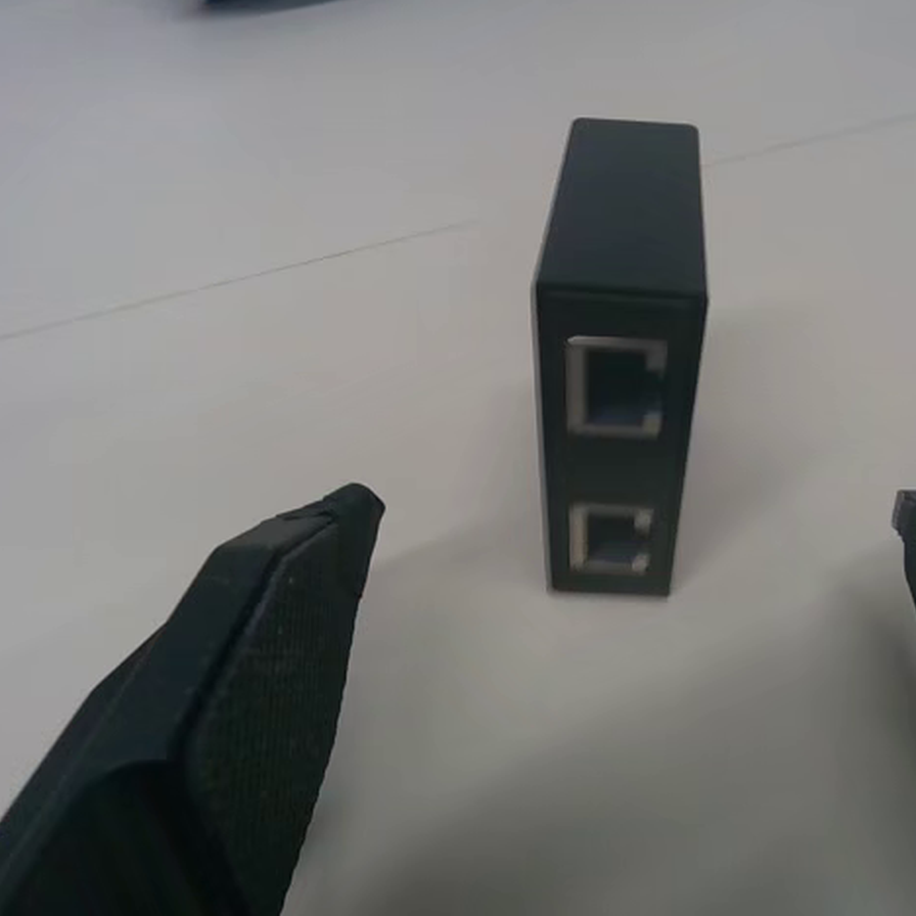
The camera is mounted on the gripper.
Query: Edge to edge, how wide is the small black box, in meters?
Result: 0.019 meters.
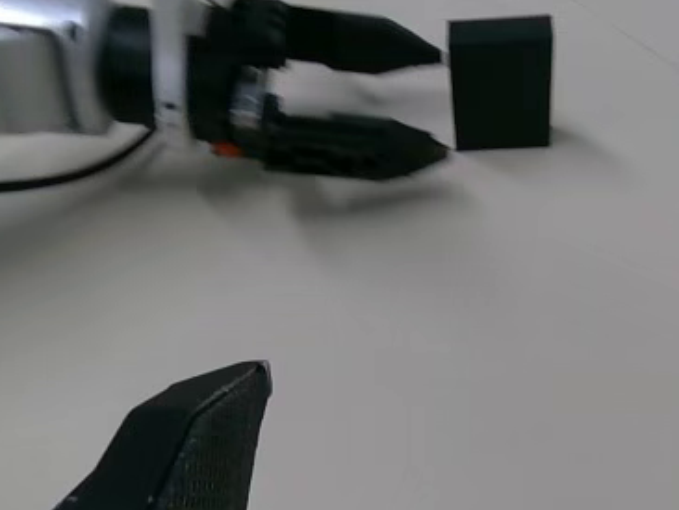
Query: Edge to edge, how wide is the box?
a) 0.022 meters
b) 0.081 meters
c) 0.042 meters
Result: c) 0.042 meters
